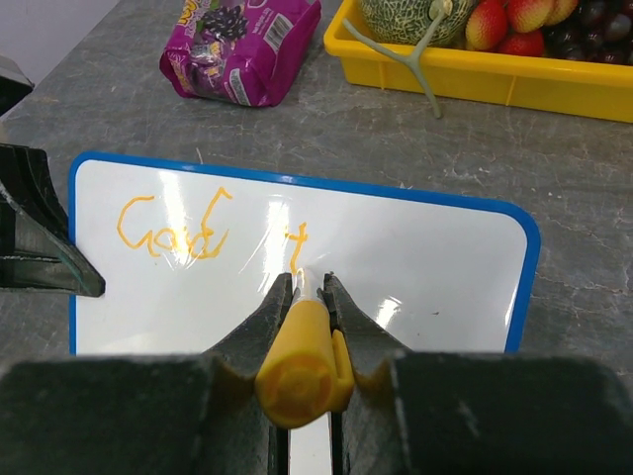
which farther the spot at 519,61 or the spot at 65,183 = the spot at 65,183
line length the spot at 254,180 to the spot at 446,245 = 11 centimetres
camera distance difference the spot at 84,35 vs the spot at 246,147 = 19 centimetres
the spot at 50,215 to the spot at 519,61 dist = 39 centimetres
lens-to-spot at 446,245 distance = 20 centimetres
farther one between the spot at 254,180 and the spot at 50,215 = the spot at 50,215
